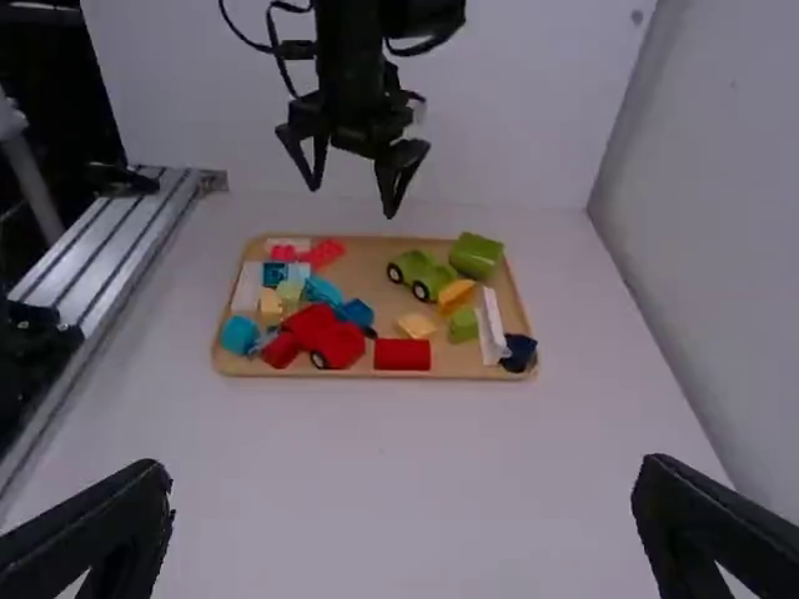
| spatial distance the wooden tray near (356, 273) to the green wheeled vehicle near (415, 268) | 0.085 meters. |
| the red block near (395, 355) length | 0.064 meters. |
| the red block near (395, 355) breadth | 0.036 meters. |
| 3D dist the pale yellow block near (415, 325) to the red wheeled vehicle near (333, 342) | 0.103 meters. |
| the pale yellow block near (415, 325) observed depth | 0.593 meters. |
